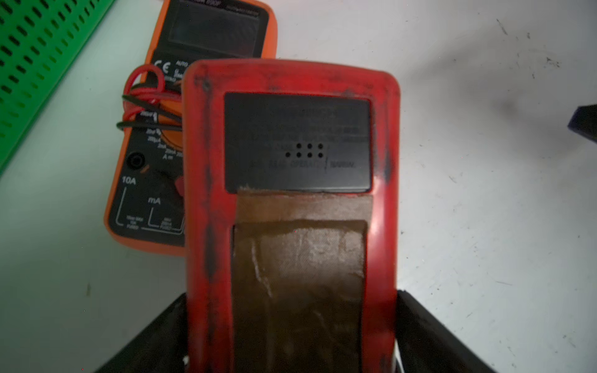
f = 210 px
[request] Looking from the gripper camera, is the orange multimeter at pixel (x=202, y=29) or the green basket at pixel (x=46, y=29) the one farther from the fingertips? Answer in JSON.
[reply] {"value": "green basket"}
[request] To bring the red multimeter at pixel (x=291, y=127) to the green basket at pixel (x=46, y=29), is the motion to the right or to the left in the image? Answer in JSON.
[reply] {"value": "left"}
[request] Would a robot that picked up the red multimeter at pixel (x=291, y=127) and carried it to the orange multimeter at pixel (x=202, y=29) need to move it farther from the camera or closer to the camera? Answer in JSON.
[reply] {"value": "farther"}
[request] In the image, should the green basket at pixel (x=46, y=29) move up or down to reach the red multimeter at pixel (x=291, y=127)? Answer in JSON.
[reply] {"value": "down"}
